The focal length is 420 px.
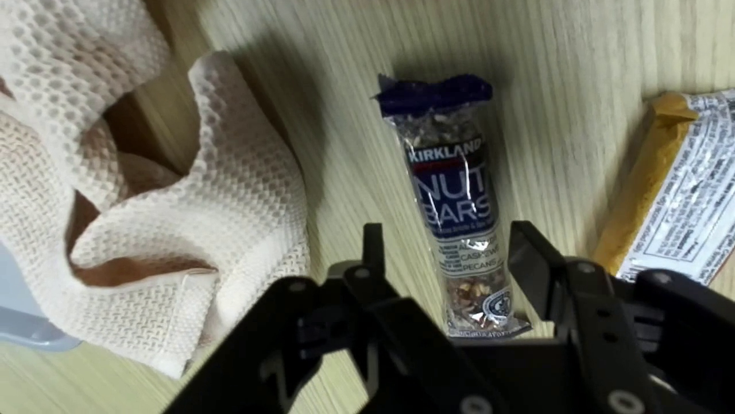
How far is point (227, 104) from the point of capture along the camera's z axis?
15.6cm

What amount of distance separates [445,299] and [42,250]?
21.1cm

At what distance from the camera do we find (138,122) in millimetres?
215

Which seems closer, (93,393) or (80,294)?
(80,294)

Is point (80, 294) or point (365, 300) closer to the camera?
point (365, 300)

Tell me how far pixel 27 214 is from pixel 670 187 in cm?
29.7

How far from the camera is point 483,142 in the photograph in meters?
0.171

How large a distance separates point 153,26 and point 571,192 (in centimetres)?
18.9

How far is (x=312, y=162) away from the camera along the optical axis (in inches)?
8.15

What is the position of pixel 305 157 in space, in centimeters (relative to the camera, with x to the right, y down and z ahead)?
(-3.2, -2.2, 20.6)

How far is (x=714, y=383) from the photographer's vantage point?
0.102 meters

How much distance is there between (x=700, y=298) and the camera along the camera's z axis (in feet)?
0.350

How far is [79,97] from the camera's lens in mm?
154

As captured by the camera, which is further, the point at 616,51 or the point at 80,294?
the point at 80,294

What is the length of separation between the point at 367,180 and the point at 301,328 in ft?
0.352

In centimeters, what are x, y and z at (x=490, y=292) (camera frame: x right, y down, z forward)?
(5.8, 4.4, 20.5)

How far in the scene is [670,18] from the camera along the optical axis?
14.7cm

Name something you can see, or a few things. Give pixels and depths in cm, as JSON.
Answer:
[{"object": "nut bar", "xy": [456, 190], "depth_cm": 17.7}, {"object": "crumpled pale pink cloth", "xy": [247, 213], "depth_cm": 18.7}, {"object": "yellow-and-white wrapped bar", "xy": [677, 190], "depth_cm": 15.5}]
